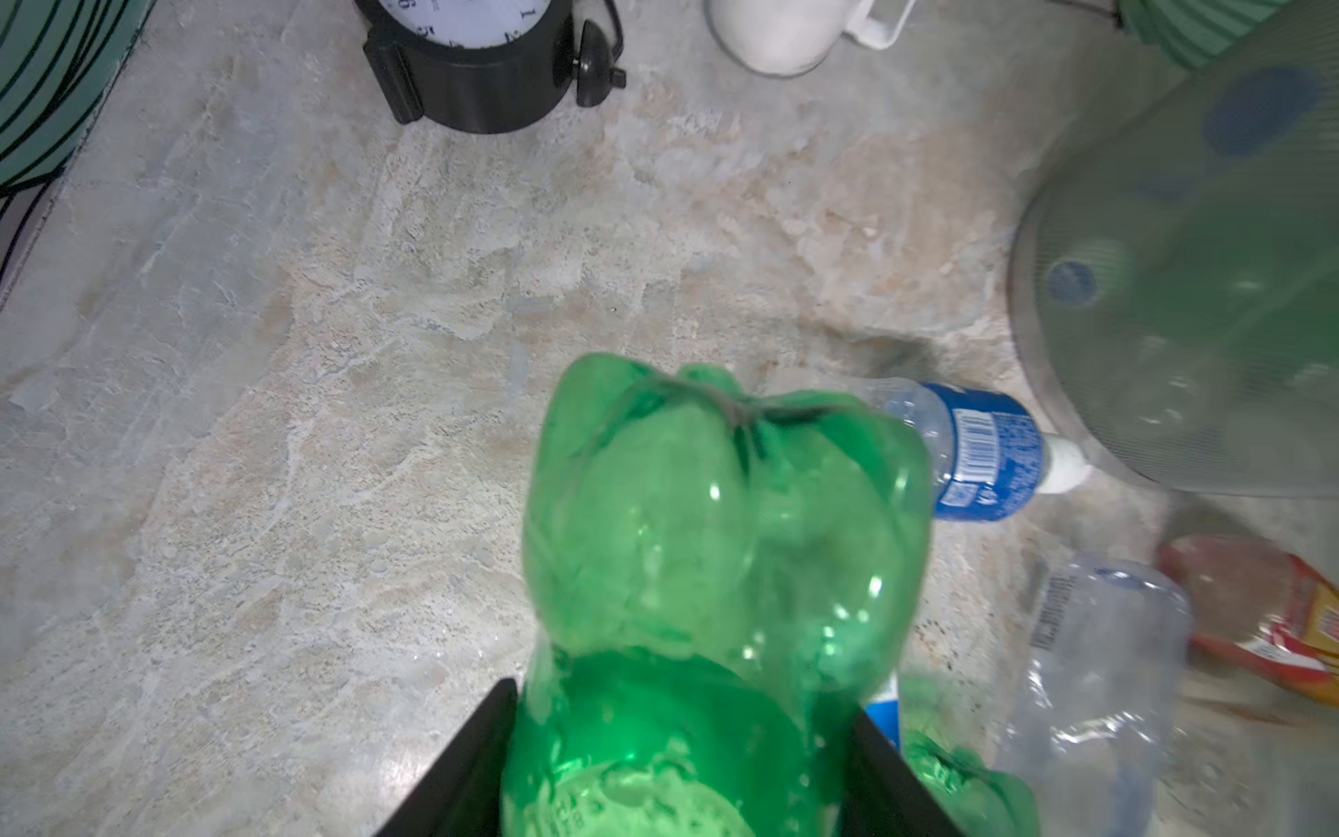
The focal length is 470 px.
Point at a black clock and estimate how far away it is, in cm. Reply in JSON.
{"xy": [476, 65], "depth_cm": 21.5}
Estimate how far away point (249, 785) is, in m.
0.199
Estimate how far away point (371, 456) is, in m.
0.223
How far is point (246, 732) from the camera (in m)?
0.201
